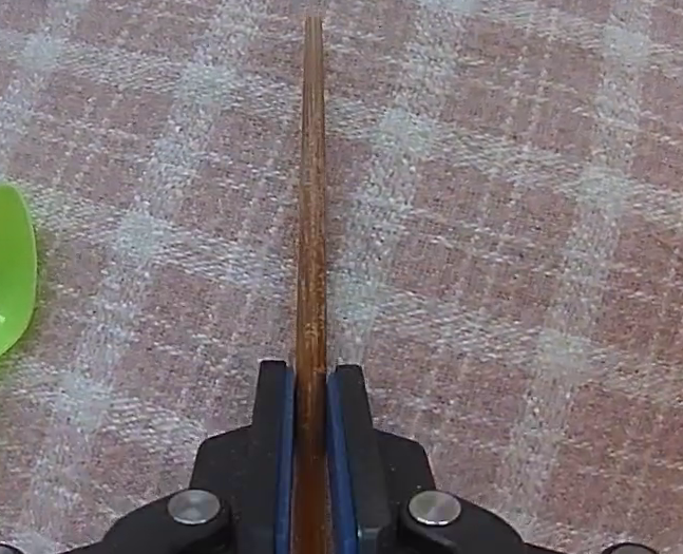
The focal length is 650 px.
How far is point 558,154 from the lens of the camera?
0.139m

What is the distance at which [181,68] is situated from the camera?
0.147 m

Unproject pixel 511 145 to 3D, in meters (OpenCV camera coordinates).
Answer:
(0.038, -0.029, 0.140)

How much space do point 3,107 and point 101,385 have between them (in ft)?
0.254

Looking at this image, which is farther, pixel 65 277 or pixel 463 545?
pixel 65 277

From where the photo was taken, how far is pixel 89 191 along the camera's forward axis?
0.143 m

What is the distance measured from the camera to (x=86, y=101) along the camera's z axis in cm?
14.7

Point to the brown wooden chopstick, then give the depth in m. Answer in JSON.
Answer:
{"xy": [311, 195], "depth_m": 0.136}

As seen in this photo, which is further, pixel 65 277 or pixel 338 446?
pixel 65 277

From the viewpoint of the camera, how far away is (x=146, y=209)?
14.1 centimetres

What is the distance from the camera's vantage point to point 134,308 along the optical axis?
138 mm

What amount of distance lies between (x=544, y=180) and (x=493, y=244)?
0.019 meters

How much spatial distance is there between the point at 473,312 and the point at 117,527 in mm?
84

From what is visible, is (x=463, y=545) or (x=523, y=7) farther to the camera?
(x=523, y=7)

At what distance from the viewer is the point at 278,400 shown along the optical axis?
4.31 inches

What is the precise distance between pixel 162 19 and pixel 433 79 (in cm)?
6.9

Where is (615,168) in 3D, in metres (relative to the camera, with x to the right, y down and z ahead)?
(0.063, -0.024, 0.138)

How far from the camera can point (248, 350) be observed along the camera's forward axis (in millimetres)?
135
